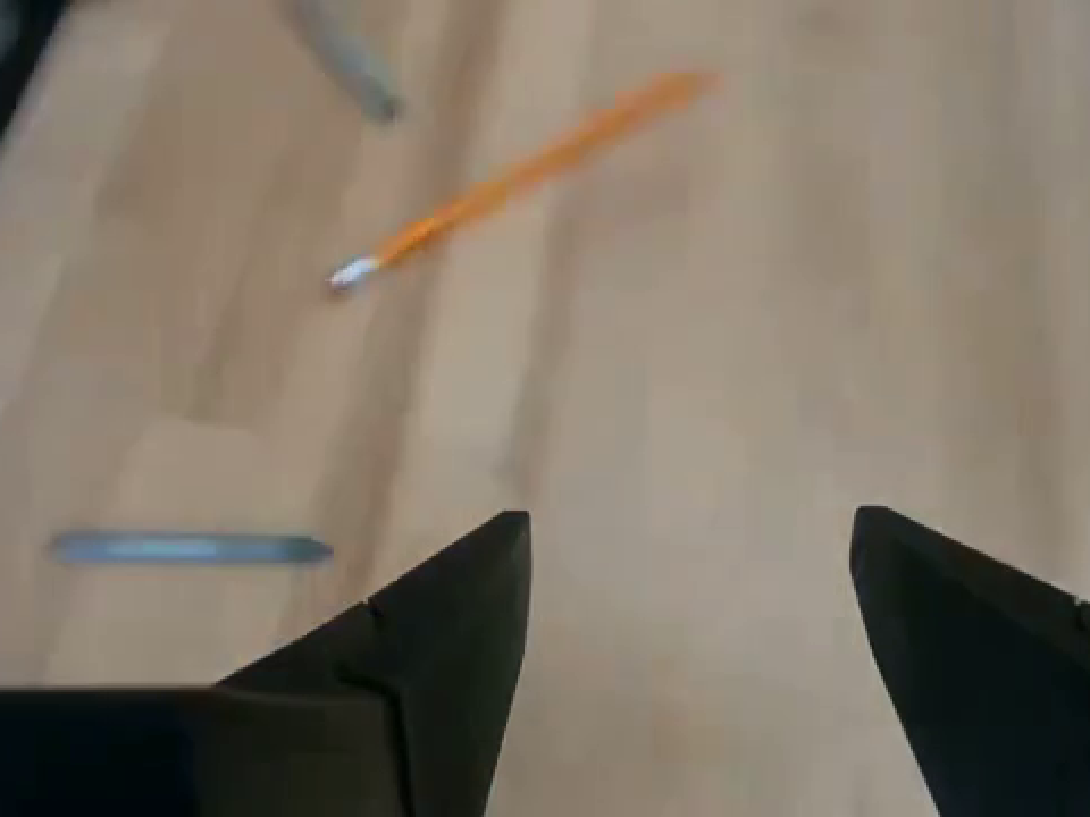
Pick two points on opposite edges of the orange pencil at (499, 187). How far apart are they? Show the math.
Physical size ≈ 17.7 cm
Edges: (330, 281), (702, 75)
Apparent size = sqrt((702 - 330)^2 + (281 - 75)^2) = 425 px
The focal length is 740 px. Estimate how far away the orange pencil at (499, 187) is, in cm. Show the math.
Distance = focal length * physical size / apparent size = 740 * 17.7 / 425 = 30.8 cm
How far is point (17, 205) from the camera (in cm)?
28.1
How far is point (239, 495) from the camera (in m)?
0.247
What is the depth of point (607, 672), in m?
0.232
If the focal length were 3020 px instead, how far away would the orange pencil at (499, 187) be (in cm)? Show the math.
Distance = focal length * physical size / apparent size = 3020 * 17.7 / 425 = 125.8 cm
